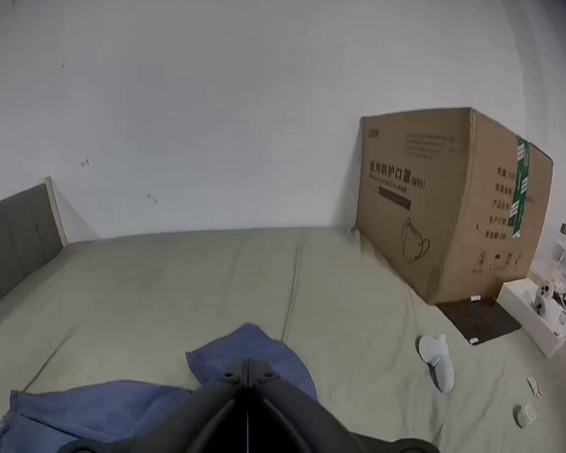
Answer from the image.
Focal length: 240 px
[request] Let me know the depth of the spot at pixel (x=342, y=382). Measure in cm. No need to be exact. Leave out the unit.
[reply] 34
[request] Which object has the greater depth, the spot at pixel (x=436, y=136) or the spot at pixel (x=124, y=119)?
[reply] spot at pixel (x=124, y=119)
[request] which is nearer, the spot at pixel (x=405, y=336) or the spot at pixel (x=161, y=236)
[reply] spot at pixel (x=405, y=336)
